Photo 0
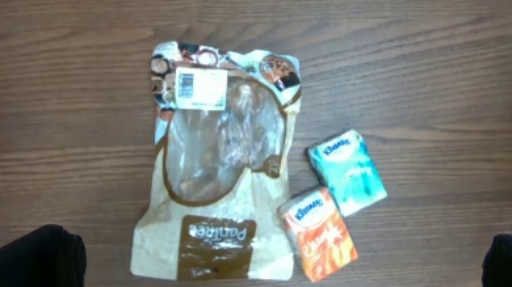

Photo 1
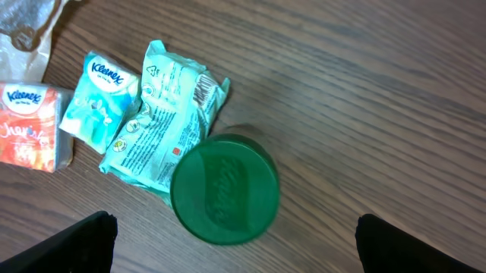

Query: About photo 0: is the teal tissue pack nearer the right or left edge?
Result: right
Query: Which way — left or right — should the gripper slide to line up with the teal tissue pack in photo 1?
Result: left
